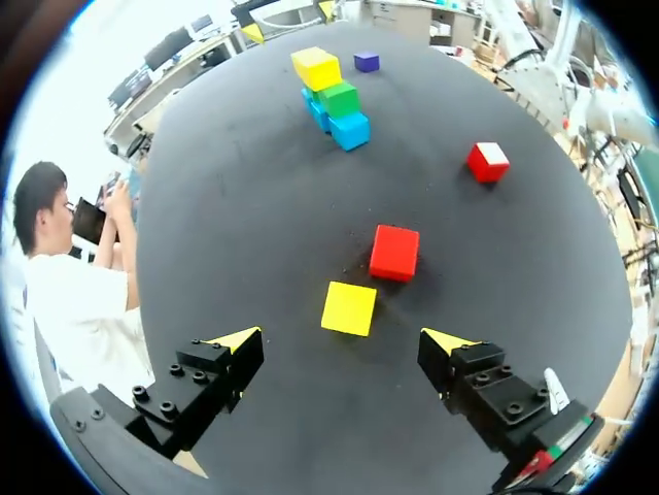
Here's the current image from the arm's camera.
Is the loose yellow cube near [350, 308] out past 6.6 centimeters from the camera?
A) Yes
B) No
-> A) Yes
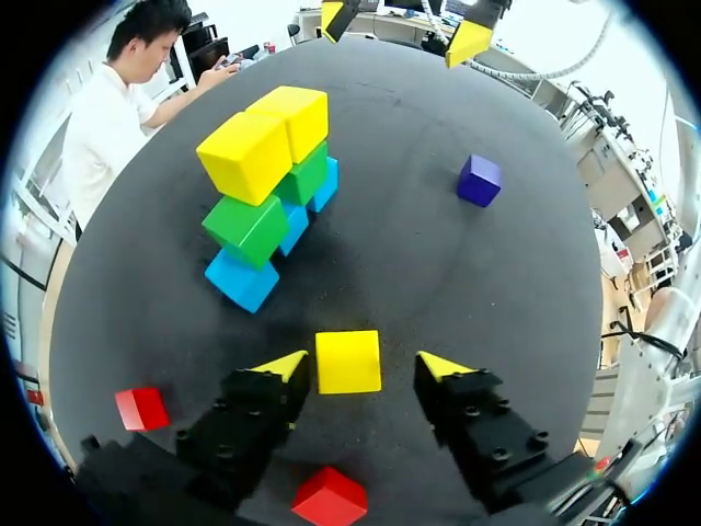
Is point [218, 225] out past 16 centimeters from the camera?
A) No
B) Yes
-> A) No
